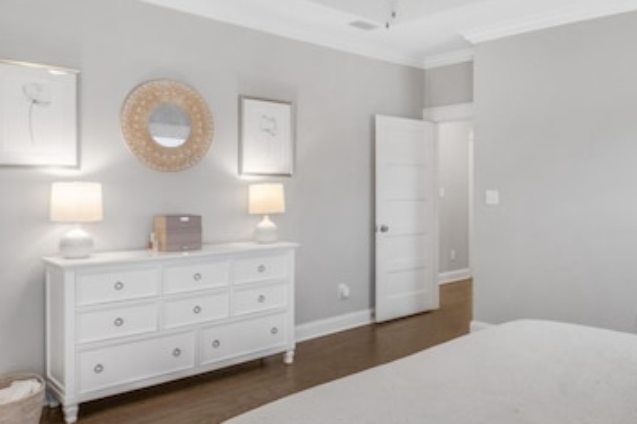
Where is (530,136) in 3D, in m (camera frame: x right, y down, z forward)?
(1.63, -0.58, 4.06)

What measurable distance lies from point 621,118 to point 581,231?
0.84 meters

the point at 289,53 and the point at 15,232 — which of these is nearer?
the point at 15,232

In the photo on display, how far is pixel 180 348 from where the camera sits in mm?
3707

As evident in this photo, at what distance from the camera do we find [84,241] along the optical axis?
3501 mm

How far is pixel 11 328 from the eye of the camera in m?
3.55

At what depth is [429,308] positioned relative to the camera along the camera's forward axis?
18.3ft

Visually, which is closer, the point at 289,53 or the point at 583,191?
the point at 583,191

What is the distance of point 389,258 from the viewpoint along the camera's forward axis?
5.23 metres

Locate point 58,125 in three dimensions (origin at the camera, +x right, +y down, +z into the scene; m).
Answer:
(-1.48, -0.51, 3.61)

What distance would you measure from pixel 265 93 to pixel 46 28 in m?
1.48

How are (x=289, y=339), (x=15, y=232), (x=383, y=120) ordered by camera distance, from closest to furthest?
1. (x=15, y=232)
2. (x=289, y=339)
3. (x=383, y=120)

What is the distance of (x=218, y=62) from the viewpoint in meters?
4.24

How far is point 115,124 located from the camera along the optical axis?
12.6 feet

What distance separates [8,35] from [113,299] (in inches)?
62.4

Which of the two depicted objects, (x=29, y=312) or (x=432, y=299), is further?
(x=432, y=299)

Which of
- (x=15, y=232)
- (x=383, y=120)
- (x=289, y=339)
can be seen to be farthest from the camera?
(x=383, y=120)

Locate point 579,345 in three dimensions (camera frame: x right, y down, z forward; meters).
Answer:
(1.06, 0.54, 2.12)

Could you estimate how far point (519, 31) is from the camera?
408 centimetres

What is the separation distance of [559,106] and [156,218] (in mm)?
2902

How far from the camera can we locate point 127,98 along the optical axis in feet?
12.7

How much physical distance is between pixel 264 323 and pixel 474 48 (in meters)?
2.76

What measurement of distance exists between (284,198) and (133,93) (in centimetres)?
129
